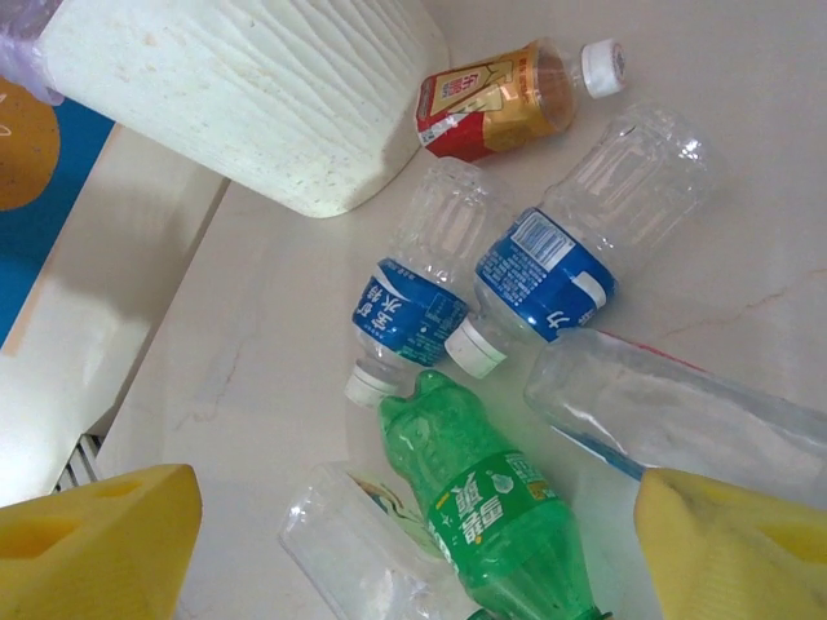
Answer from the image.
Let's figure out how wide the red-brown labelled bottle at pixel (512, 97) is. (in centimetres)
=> Around 5.3 cm across.
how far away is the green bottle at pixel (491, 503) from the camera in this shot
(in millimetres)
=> The camera is 223 mm from the green bottle at pixel (491, 503).
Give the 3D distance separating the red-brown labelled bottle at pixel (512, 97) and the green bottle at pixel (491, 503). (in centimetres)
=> It comes to 23.0 cm.
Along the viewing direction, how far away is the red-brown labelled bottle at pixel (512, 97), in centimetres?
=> Its depth is about 30.4 cm.
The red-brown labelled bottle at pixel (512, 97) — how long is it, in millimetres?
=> Roughly 132 mm.
